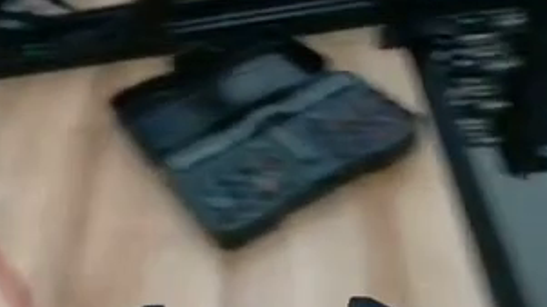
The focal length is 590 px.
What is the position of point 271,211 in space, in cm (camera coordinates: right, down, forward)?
(-0.2, 3.6, 35.4)

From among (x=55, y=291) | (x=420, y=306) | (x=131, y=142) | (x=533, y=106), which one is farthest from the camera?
(x=533, y=106)

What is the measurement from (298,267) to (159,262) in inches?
3.37

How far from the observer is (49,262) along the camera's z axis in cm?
36.0

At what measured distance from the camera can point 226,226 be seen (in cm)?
34.7

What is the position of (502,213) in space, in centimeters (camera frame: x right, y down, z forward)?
(13.1, 3.6, 35.5)

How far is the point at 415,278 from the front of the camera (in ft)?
1.061

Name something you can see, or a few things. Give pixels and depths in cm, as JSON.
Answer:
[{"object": "flat black case", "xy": [269, 128], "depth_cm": 40.5}]

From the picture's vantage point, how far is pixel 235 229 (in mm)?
346

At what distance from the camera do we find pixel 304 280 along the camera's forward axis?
330 millimetres

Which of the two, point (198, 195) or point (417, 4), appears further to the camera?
point (417, 4)

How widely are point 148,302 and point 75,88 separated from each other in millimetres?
257

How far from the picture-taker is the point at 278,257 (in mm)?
344

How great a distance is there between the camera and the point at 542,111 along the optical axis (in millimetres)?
575

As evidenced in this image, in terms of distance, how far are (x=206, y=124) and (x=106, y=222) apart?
103 mm

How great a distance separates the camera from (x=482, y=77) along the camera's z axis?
0.577 meters

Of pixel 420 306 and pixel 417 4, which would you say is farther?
pixel 417 4

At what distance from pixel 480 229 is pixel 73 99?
342mm
